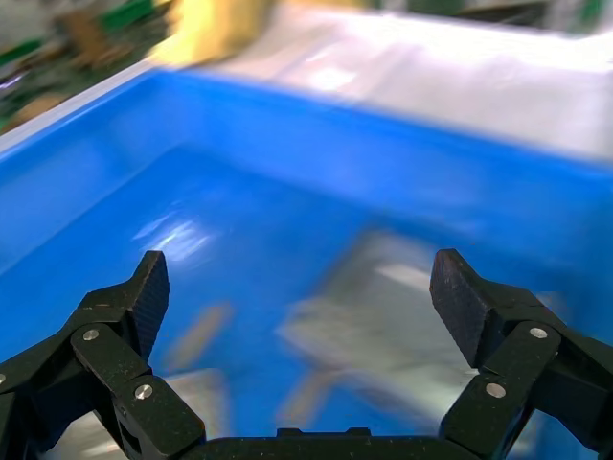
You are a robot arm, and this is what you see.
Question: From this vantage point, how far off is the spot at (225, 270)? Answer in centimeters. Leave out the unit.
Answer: 30.7

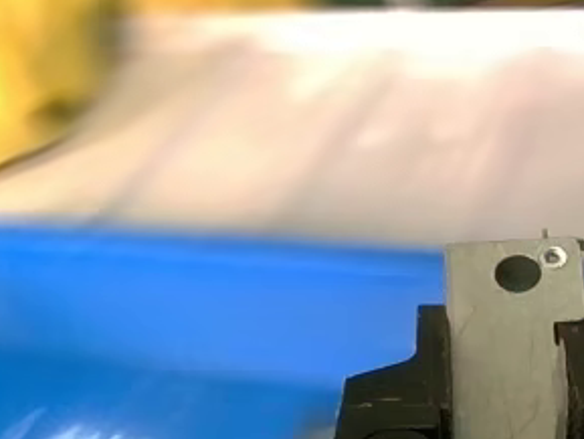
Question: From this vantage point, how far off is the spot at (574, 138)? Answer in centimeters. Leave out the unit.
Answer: 48.9

